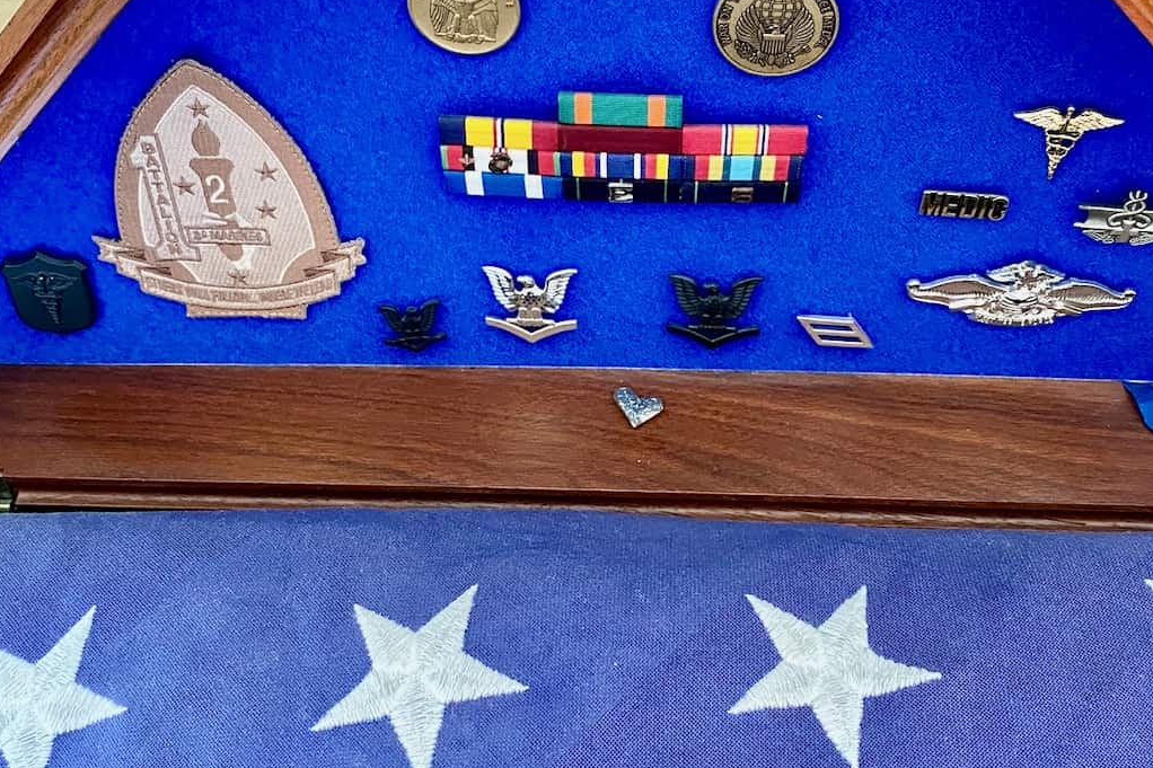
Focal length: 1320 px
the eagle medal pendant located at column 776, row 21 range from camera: 338 mm.
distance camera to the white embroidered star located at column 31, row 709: 358 mm.
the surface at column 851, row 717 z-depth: 349 mm.
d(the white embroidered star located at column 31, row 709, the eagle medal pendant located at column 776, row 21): 270 mm.
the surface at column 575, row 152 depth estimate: 367 mm.
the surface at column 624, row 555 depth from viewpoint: 377 mm.
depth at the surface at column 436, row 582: 376 mm.
